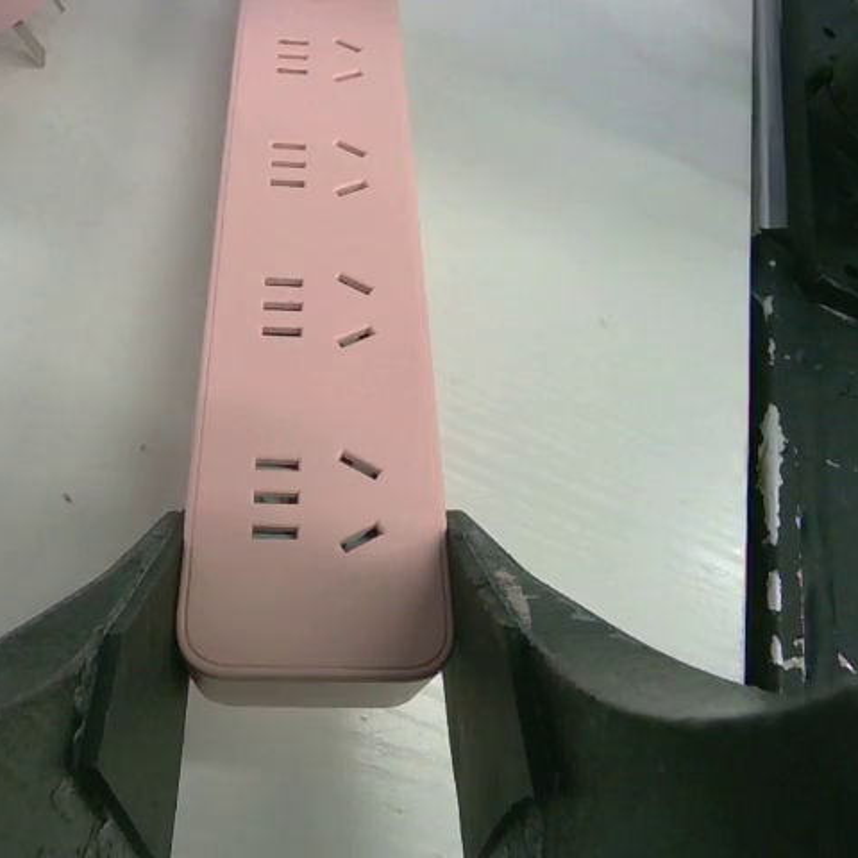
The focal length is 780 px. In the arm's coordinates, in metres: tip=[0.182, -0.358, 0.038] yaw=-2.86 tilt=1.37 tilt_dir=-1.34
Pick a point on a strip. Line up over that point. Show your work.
Strip: pixel (311, 360)
Going straight down, the gripper lands at: (320, 527)
Error right in the image ≈ -0.005 m
Error up in the image ≈ 0.026 m
Image right, in the arm's axes = (cos(yaw), sin(yaw)) = (cos(-2.86), sin(-2.86)) = (-0.961, -0.278)
Image up, in the arm's axes = (-sin(yaw), cos(yaw)) = (0.278, -0.961)
Move = error right × image right + error up × image up = -0.005 × (-0.961, -0.278) + 0.026 × (0.278, -0.961) = (0.012, -0.024) m
Goal = tip + move = (0.182, -0.358) + (0.012, -0.024) = (0.194, -0.382) m
Distance to move = √(0.012² + (-0.024)²) = 0.027 m
Lined up to begin with (within 0.02 m)? 0.027 ≥ 0.02, so no
